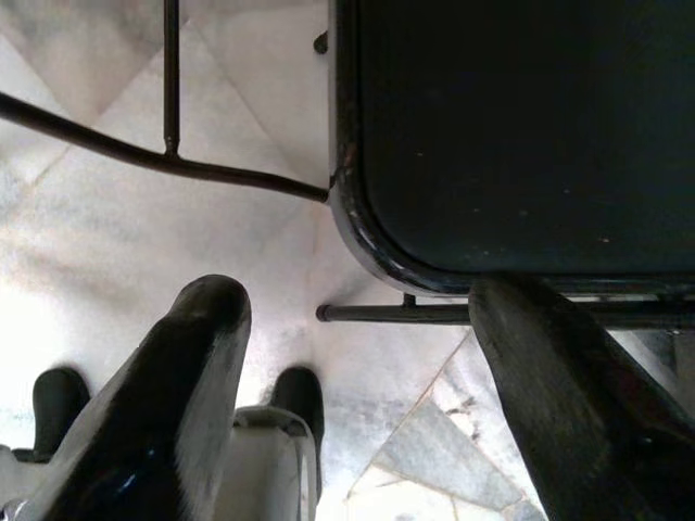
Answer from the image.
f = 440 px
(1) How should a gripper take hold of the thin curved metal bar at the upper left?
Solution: Close the jaws across the bar
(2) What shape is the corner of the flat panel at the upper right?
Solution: Rounded
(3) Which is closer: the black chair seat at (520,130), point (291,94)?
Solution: It looks like the black chair seat at (520,130) is nearer.
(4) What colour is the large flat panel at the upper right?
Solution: Black
